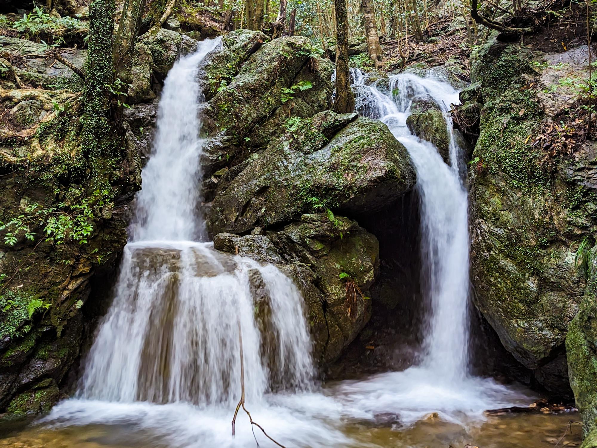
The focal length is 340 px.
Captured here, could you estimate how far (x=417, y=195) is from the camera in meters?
7.40

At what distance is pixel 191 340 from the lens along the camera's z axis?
5.05 meters

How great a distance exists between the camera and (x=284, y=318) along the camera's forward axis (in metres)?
5.60

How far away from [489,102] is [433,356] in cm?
512

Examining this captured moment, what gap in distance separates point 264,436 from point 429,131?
7.07 m

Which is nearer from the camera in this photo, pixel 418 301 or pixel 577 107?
pixel 577 107

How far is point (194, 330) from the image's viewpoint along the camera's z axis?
5.10 metres

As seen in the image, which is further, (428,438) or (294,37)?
(294,37)

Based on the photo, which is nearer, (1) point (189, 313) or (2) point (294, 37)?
(1) point (189, 313)

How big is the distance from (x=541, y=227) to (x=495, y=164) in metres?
1.37

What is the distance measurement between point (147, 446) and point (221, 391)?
1.30 meters

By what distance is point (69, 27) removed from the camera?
28.3ft

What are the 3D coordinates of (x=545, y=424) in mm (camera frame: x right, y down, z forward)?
(3011, 2446, 4168)

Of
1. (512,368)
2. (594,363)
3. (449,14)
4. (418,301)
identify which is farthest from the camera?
(449,14)

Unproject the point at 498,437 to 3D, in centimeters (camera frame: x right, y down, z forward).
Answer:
(229, 245, 392)

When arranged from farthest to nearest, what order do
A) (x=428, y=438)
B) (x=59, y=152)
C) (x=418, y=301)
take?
(x=418, y=301) → (x=59, y=152) → (x=428, y=438)

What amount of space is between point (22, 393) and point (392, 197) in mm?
6415

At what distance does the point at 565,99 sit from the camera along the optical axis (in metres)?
5.77

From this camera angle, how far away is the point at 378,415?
466cm

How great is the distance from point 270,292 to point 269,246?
1213 mm

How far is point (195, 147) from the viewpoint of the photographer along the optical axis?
891 centimetres

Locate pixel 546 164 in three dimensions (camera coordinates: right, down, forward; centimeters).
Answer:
(390, -93, 538)

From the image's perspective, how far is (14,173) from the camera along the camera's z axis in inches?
188
